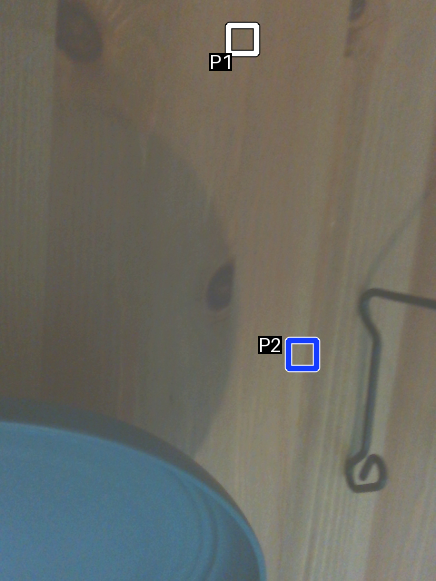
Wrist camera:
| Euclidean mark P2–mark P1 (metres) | 0.169 |
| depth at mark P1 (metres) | 0.276 |
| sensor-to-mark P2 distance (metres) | 0.314 |
